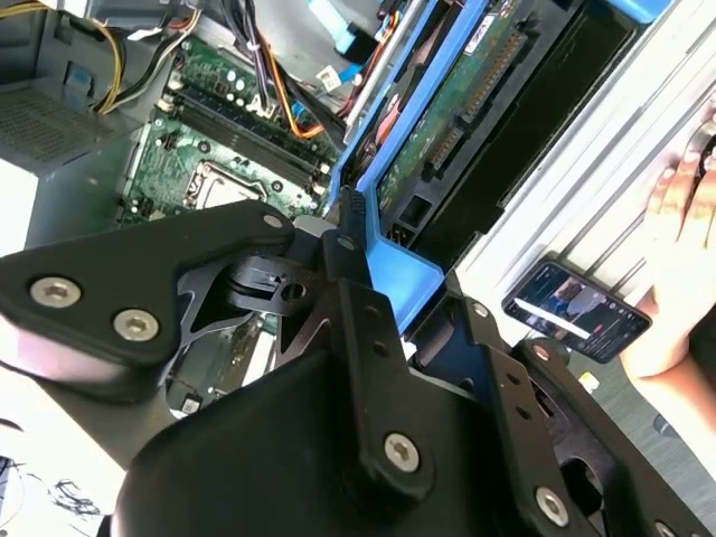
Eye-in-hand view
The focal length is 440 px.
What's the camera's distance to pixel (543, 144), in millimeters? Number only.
122
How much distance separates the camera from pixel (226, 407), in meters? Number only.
0.065
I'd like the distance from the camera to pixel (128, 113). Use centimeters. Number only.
40.5
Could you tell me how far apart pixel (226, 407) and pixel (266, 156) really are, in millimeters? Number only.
365
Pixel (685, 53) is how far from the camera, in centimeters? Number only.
37.3
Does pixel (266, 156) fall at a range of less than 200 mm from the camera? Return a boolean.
false
